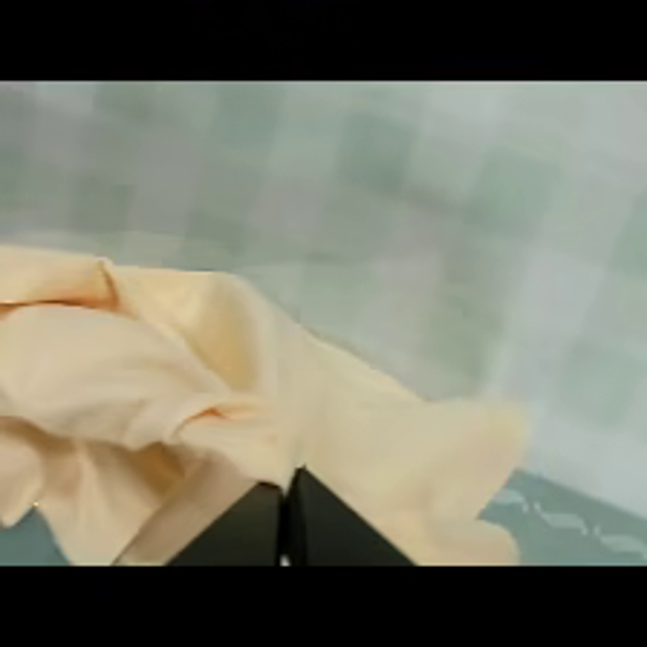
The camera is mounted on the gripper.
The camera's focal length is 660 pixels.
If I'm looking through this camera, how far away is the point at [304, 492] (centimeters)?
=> 17.3 cm
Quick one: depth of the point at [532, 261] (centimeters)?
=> 37.1 cm
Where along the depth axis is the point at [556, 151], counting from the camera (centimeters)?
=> 35.7 cm
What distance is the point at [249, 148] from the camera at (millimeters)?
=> 403 mm
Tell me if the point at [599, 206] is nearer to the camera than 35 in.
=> yep
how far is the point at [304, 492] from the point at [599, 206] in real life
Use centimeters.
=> 27.4 cm
